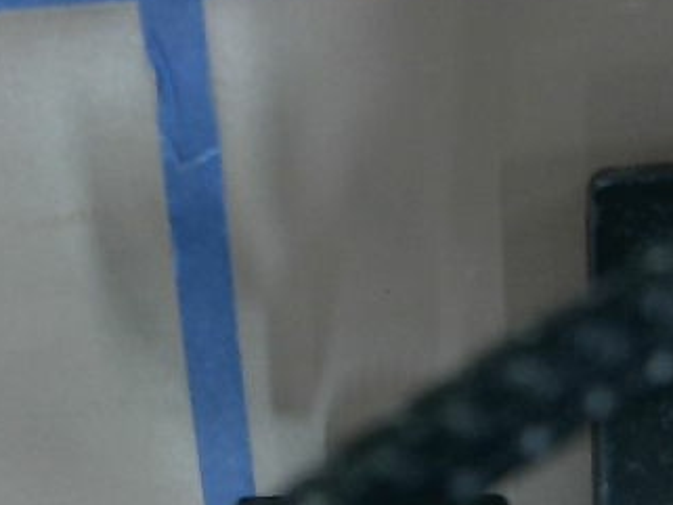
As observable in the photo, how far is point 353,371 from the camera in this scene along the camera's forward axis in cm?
17.6

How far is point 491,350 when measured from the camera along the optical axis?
170mm

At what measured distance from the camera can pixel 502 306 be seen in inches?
6.76

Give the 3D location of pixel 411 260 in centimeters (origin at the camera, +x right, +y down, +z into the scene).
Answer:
(1.3, 0.1, 16.8)

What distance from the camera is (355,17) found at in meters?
0.152

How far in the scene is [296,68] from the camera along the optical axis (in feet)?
0.510

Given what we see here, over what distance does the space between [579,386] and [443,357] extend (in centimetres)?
2.9

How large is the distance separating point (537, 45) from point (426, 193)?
0.098 ft

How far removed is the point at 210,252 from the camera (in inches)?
6.58

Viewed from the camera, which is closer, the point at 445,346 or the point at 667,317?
the point at 667,317

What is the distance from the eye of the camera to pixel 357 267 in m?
0.168

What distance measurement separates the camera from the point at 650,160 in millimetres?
162

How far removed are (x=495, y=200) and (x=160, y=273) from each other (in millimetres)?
59

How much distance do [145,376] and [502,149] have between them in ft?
0.245

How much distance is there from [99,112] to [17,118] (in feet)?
0.045

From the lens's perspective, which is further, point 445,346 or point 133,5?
point 445,346

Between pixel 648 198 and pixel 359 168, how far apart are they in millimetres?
46

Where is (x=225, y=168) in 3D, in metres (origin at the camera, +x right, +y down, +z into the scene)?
(-0.019, -0.014, 0.162)

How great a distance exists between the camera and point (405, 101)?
0.517ft

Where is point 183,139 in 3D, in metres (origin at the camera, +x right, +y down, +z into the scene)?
(-0.025, -0.019, 0.159)
